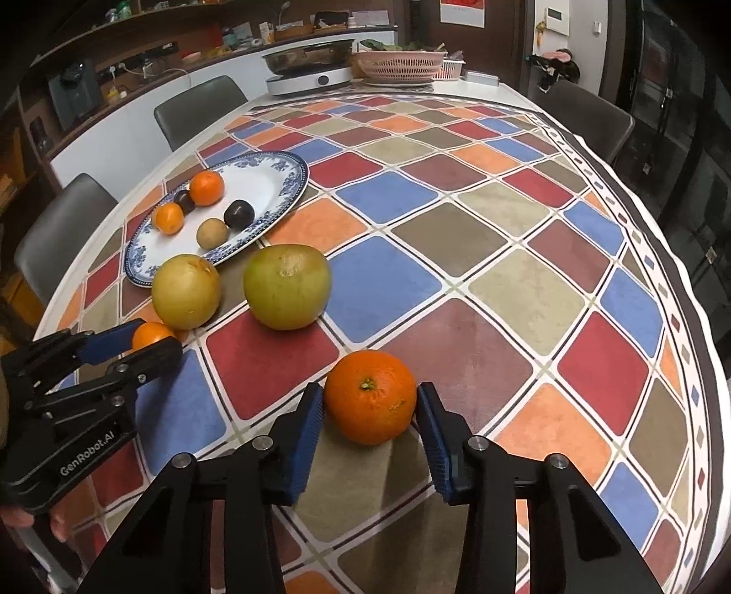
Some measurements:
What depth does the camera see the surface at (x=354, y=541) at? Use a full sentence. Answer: Relative to the camera, the surface at (x=354, y=541) sits at a depth of 3.8 inches.
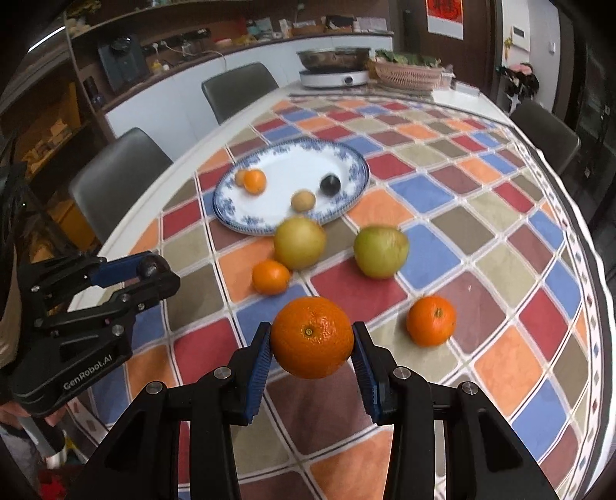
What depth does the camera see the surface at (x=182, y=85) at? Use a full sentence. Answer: Relative to the camera, the surface at (x=182, y=85) sits at a depth of 30.2 inches.
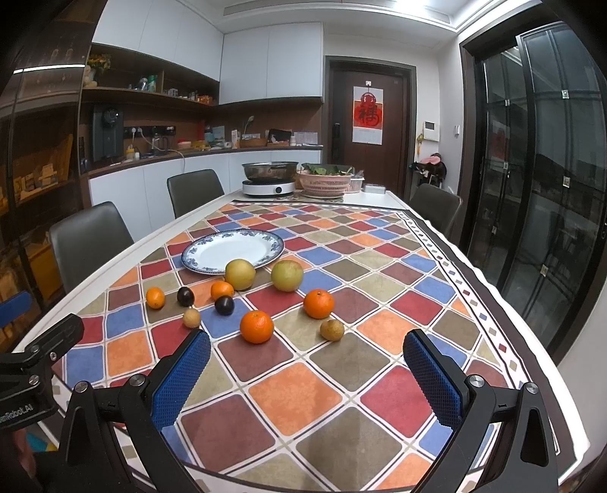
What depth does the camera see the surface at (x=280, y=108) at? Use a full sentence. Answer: Relative to the camera, the surface at (x=280, y=108) sits at a depth of 79.6 inches.
